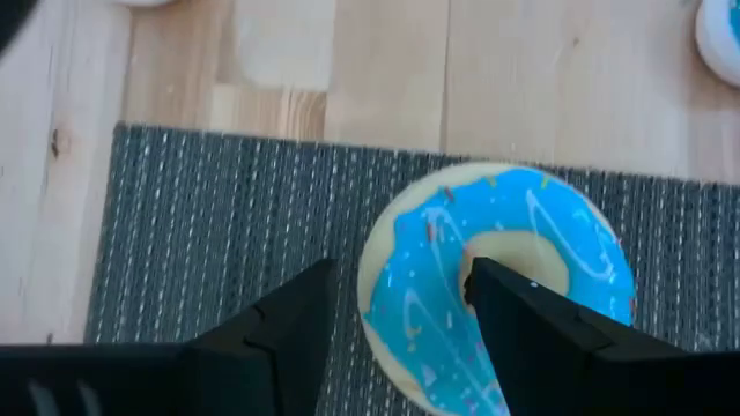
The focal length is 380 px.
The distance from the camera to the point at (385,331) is 11 centimetres.
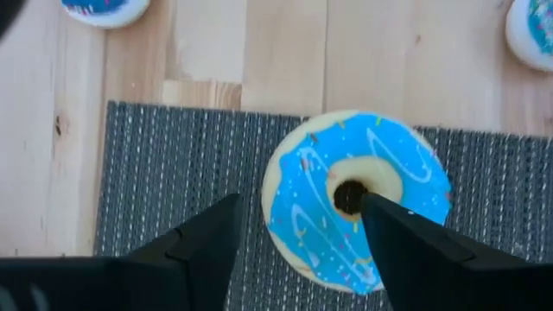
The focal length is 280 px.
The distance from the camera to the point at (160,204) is 15 centimetres.
